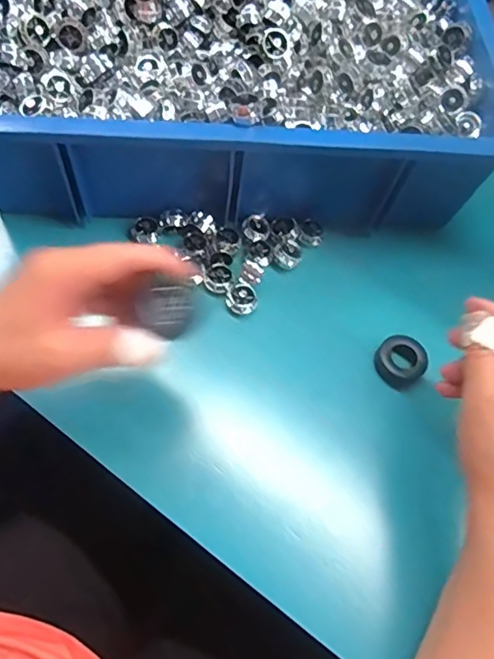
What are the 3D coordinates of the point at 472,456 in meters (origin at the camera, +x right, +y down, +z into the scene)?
(0.126, 0.071, 0.294)

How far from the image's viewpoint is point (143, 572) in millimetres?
538

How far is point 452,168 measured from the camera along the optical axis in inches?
15.70

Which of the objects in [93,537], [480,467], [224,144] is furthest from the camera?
[93,537]

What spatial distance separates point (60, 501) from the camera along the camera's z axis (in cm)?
54.7

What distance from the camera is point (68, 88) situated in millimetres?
409

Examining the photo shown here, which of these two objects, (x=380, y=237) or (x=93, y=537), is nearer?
(x=380, y=237)

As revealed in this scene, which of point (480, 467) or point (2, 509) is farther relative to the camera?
point (2, 509)

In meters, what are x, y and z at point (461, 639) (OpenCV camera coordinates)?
(0.113, 0.164, 0.277)

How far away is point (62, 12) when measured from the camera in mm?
434

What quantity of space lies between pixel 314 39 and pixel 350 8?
0.042 m

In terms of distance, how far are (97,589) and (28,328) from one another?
356mm

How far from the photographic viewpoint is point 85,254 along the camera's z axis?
0.280m

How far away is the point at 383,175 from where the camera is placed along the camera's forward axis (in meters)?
0.405

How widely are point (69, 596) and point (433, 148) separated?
20.30 inches

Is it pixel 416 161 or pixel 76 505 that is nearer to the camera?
pixel 416 161

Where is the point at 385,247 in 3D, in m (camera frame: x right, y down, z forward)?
(0.127, -0.076, 0.480)

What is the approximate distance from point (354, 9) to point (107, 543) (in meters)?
0.572

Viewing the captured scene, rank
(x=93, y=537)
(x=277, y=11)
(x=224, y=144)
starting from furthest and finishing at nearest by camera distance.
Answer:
(x=93, y=537) → (x=277, y=11) → (x=224, y=144)

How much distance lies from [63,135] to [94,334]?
0.157m

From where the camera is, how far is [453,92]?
0.438 metres

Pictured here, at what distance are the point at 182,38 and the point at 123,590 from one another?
53.7 centimetres

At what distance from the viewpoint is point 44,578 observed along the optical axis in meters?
0.496
